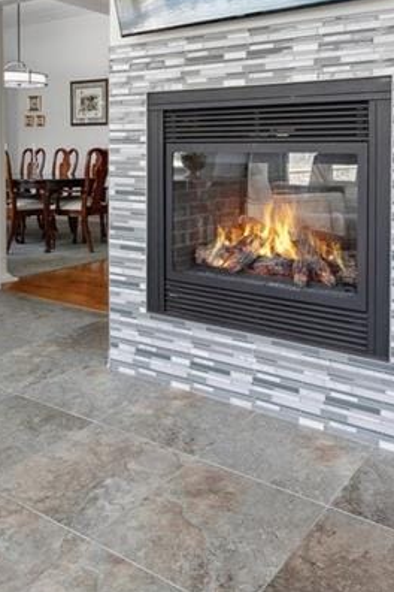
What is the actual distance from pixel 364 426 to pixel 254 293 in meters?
0.59

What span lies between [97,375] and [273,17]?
161 cm

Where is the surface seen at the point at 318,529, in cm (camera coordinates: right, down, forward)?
(30, 57, 157)

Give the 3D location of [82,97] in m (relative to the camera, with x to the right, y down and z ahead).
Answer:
(-1.54, -2.66, 7.86)

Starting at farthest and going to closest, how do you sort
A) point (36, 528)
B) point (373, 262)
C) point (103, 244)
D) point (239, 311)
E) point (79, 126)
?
point (79, 126) > point (103, 244) > point (239, 311) > point (373, 262) > point (36, 528)

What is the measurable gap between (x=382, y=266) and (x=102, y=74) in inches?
262

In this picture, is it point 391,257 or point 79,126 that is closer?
point 391,257

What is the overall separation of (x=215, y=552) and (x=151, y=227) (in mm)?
1317

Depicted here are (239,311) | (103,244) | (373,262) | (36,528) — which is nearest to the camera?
(36,528)

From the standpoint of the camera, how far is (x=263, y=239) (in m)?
2.40

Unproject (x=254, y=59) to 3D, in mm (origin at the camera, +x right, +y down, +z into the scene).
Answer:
(205, -848, 2045)

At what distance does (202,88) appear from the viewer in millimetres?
2203

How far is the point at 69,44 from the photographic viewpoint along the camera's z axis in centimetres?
793

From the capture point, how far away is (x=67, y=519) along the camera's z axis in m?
1.65

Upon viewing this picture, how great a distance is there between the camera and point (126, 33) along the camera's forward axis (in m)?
2.36

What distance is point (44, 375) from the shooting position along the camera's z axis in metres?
2.67

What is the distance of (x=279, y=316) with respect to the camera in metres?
2.17

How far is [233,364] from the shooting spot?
7.60 ft

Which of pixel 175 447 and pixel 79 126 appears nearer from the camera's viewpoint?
pixel 175 447

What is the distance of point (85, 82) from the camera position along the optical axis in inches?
307

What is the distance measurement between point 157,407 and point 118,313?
519 millimetres

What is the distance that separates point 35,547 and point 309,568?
641 millimetres
